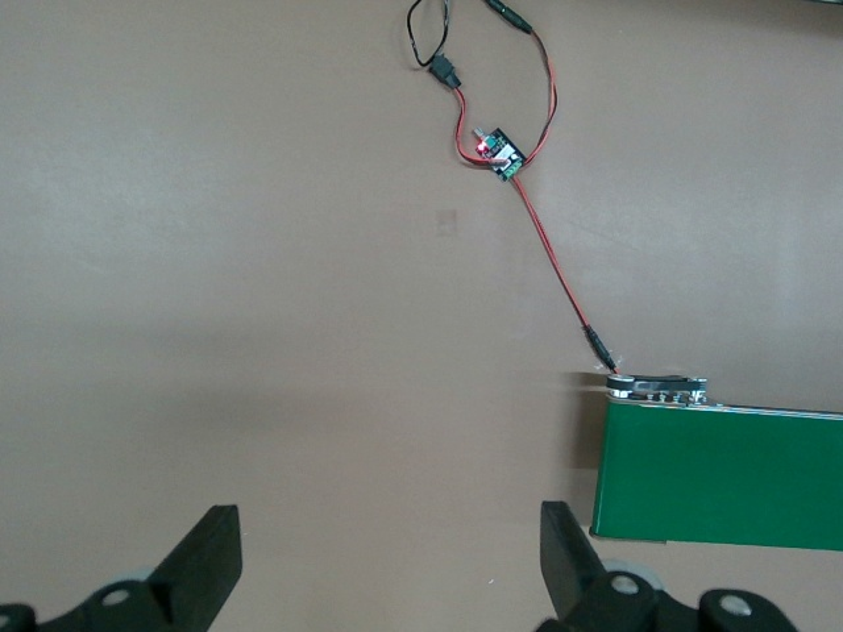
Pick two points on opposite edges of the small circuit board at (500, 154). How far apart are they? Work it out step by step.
Real span ~ 6.6 cm
Opposite edges: (476, 128), (517, 172)
Span in the image = sqrt((517 - 476)**2 + (172 - 128)**2) = 60 px
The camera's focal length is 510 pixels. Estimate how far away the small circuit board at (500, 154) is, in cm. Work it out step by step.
Depth = focal length * real span / span in the image = 510 * 6.6 / 60 = 56.1 cm
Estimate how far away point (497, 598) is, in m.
0.63
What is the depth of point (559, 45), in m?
0.56
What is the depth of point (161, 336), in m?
0.58
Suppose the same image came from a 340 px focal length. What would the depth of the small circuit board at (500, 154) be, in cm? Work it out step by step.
Depth = focal length * real span / span in the image = 340 * 6.6 / 60 = 37.4 cm
